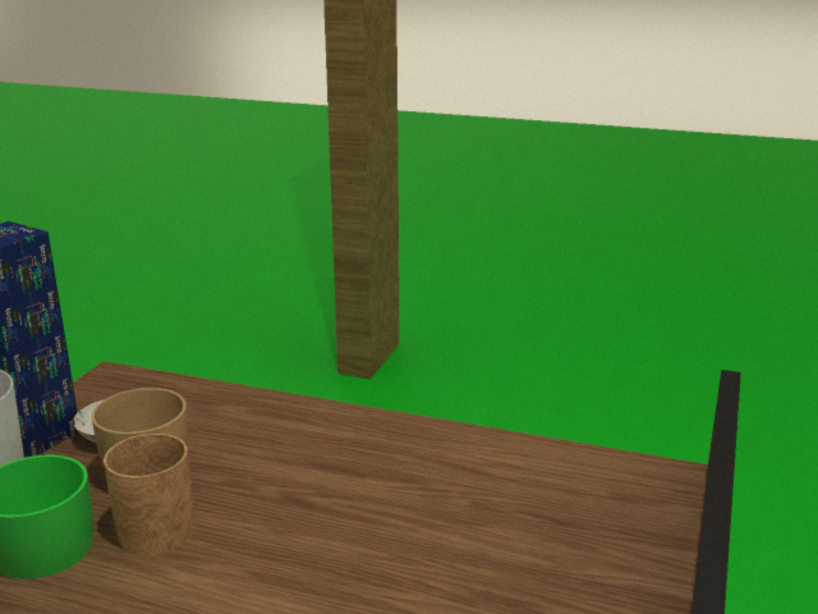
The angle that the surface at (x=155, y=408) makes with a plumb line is 2°.
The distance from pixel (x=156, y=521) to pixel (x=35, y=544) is 11 centimetres.
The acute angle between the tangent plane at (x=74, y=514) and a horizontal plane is 89°.
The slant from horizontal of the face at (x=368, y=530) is 0°.
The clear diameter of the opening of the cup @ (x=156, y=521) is 7 centimetres.
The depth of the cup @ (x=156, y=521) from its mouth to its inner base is 9 centimetres.
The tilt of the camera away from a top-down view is 66°.
